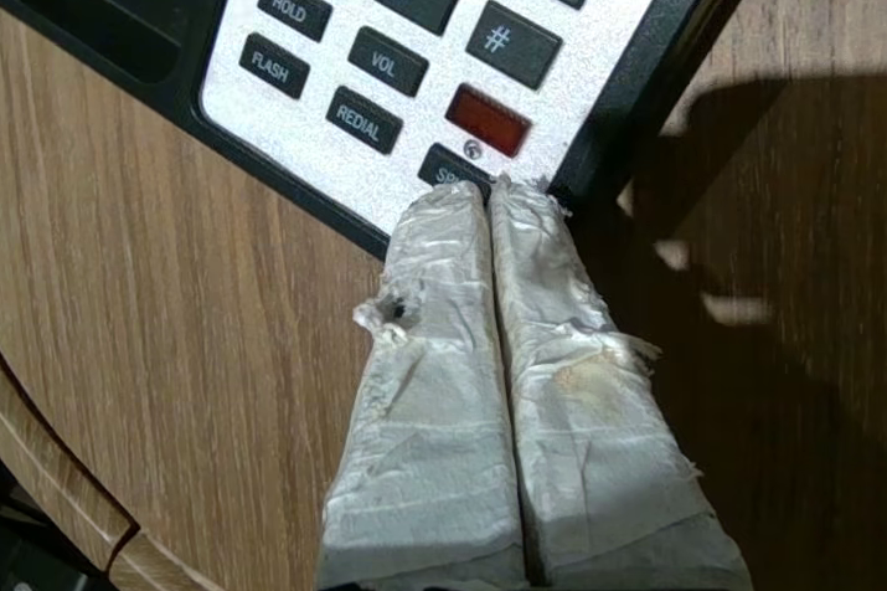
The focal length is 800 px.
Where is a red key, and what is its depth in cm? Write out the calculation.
Location: (486, 118)
Edges: (451, 100), (523, 141)
Apparent size = √((523 − 451)² + (141 − 100)²) = 83 px
True size ≈ 1.5 cm
Distance = focal length × true size ÷ apparent size = 800 × 1.5 ÷ 83 = 14.5 cm
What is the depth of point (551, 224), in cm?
10.8
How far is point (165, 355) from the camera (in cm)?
22.5
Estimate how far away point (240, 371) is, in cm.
21.6
